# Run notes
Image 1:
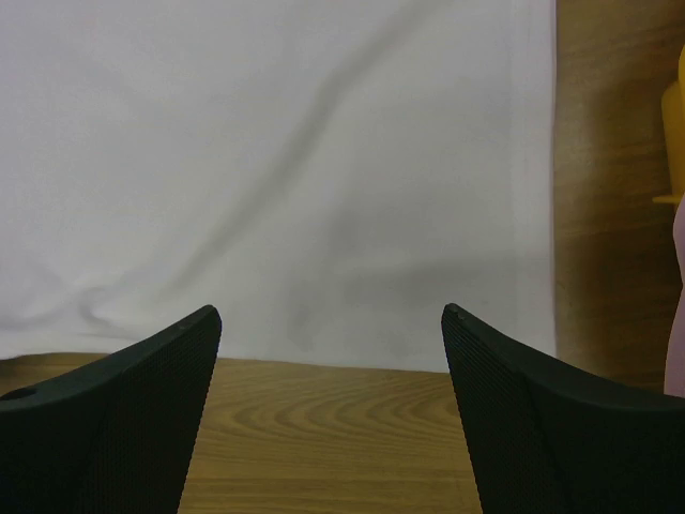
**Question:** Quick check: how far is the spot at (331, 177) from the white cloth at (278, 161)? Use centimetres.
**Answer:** approximately 3.3 cm

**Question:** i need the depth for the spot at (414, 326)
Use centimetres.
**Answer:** approximately 23.5 cm

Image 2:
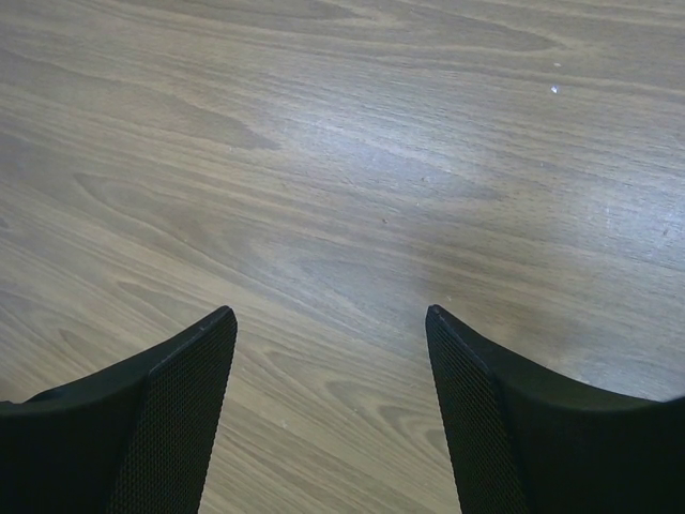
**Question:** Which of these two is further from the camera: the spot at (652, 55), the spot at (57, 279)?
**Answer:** the spot at (57, 279)

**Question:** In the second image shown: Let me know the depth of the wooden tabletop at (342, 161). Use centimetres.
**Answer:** approximately 24.0 cm

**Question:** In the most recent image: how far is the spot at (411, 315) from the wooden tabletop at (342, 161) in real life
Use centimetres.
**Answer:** approximately 9.5 cm

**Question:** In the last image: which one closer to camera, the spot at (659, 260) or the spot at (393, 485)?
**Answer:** the spot at (659, 260)

